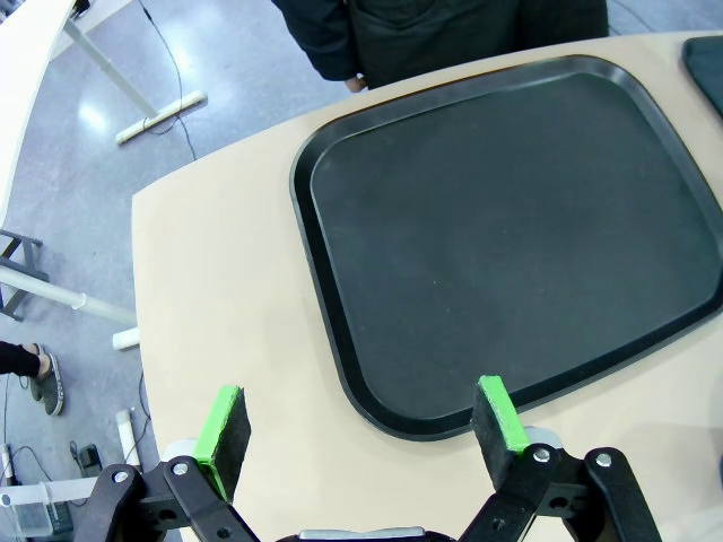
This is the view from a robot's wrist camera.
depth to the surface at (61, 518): 1.093 m
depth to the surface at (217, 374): 0.302 m
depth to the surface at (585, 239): 0.276 m
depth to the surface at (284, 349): 0.298 m
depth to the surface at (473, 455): 0.252 m
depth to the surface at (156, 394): 0.307 m
